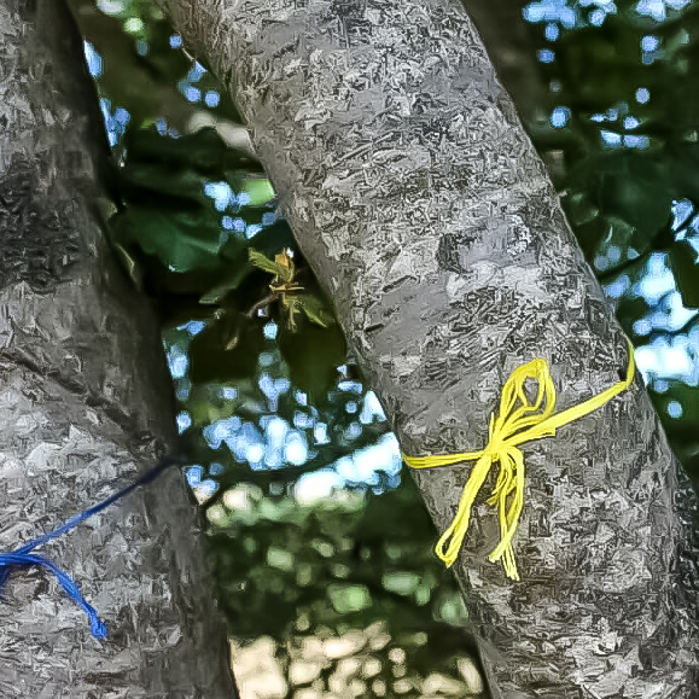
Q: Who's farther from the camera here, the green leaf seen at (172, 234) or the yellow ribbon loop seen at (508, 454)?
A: green leaf
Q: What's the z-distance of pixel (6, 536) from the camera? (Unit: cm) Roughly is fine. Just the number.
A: 101
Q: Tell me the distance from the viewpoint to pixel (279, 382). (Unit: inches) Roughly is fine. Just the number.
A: 52
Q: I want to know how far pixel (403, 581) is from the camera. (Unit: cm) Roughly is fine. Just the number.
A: 133
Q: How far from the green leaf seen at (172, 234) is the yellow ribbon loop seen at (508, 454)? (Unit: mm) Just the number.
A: 339
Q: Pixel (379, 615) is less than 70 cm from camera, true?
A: no
